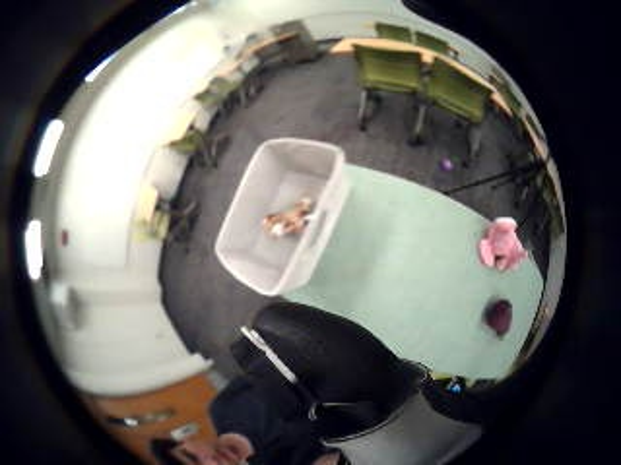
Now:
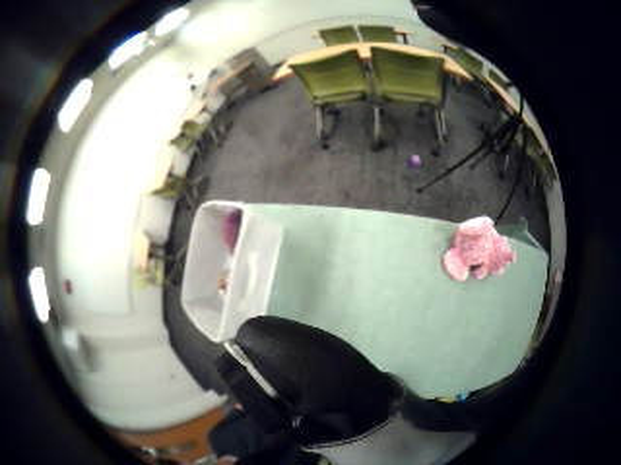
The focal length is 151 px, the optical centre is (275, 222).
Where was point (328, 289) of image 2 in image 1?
[386, 250]
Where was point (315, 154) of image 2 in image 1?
[352, 133]
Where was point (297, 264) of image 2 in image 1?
[358, 222]
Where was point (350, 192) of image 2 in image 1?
hidden
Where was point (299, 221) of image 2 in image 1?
[364, 182]
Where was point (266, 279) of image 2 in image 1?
[326, 233]
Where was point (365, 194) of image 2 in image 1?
hidden
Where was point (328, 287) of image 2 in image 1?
[386, 248]
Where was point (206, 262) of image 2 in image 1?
[253, 207]
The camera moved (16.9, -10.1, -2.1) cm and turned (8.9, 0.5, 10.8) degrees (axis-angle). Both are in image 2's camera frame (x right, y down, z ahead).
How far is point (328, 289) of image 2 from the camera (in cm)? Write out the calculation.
In image 1: (386, 250)
Lens distortion: too large to triangulate
Depth by eye ≈ 35.1 cm
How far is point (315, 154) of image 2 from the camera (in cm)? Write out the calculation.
In image 1: (352, 133)
Lens distortion: too large to triangulate
Depth by eye ≈ 134.1 cm
